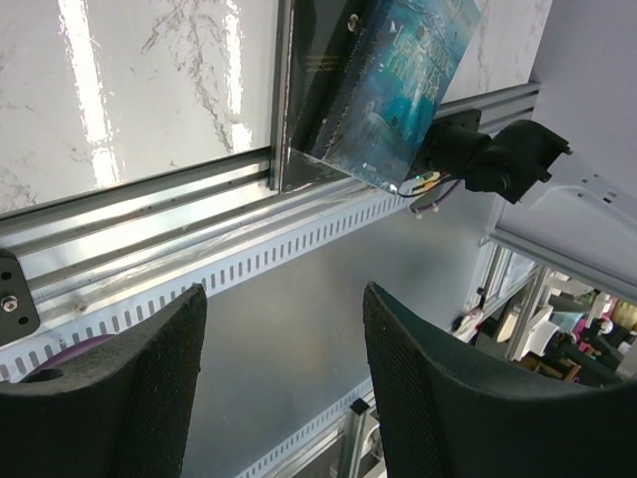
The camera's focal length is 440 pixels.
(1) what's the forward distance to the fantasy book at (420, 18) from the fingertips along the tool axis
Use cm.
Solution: around 32.9 cm
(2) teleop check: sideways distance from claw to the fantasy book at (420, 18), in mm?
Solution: right: 126 mm
